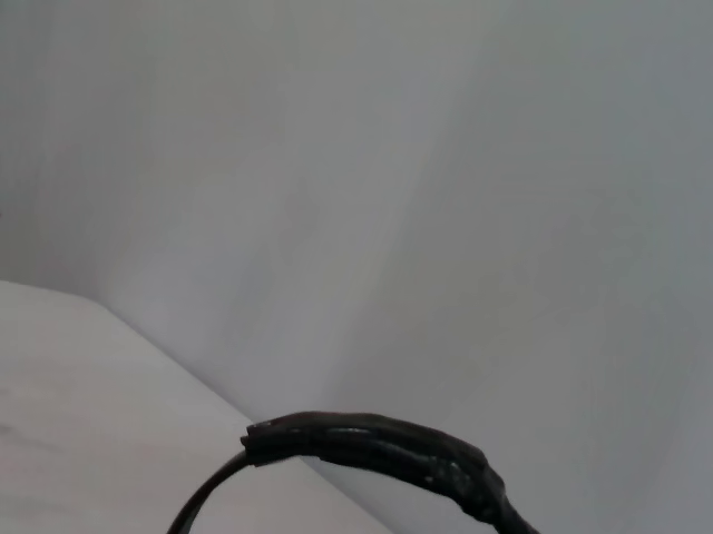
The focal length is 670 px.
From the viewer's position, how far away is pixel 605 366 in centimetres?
47.3

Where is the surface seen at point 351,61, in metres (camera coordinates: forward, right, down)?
(0.668, -0.012, -0.205)

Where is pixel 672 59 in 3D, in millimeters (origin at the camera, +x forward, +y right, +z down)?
(478, 216, -147)

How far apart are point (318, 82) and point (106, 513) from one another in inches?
17.91

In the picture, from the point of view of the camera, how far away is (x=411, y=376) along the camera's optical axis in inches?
22.40

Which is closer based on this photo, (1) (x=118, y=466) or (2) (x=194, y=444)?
(1) (x=118, y=466)

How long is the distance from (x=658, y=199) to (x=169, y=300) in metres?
0.541

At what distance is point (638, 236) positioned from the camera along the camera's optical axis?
1.552 ft

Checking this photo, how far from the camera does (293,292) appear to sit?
2.193ft

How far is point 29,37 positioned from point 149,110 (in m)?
0.378

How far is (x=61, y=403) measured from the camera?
0.537 m

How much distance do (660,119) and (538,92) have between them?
0.099 metres

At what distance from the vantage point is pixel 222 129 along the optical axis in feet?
2.548

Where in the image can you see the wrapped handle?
[379,446]

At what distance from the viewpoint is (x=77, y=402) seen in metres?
0.548

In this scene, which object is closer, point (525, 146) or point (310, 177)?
point (525, 146)

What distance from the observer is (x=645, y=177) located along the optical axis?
476mm
